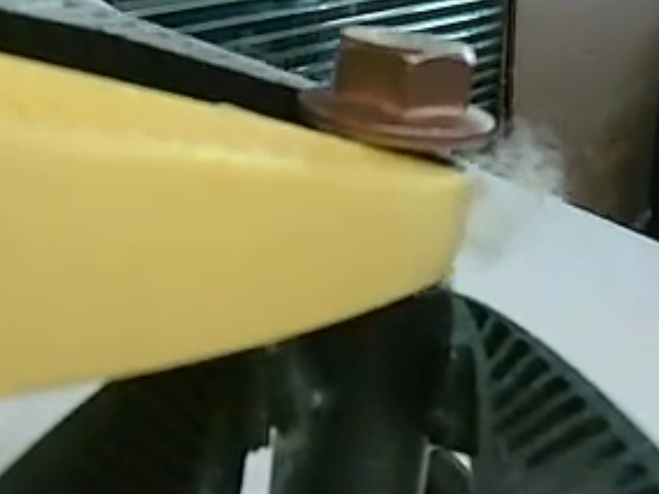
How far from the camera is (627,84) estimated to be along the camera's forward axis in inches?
55.27

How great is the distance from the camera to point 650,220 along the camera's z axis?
1.585m

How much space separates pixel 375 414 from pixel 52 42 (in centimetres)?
5.4

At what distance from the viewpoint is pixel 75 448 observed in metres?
0.105

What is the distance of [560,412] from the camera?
0.107 metres

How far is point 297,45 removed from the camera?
3.529 ft

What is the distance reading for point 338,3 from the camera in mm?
1100

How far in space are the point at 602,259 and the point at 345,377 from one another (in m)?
0.380

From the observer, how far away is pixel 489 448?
103 millimetres

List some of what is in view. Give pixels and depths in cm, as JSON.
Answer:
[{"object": "black sleeve", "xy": [350, 458], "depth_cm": 12.4}]

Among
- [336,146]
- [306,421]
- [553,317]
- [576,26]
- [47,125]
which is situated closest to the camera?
[47,125]

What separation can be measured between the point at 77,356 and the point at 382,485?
58 mm

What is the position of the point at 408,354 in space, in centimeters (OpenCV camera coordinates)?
(0.9, 1.2, 12.1)

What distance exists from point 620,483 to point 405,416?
0.108 feet

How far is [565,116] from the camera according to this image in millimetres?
1295

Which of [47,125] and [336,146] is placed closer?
[47,125]

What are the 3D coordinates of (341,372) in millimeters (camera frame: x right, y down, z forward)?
(1, 14, 120)

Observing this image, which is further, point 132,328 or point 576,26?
point 576,26
